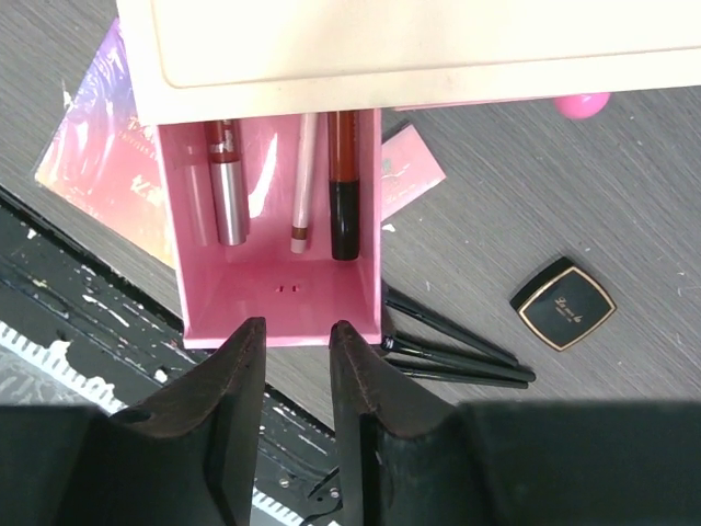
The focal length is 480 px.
**Question:** What would you say the width of the black compact is? In centimetres, please.
**Answer:** The width across the black compact works out to 6.5 cm.

**Question:** From the camera's point of view, which is nearer: the pink knob or the black compact?
**Answer:** Between the pink knob and the black compact, the one closer to the camera is the pink knob.

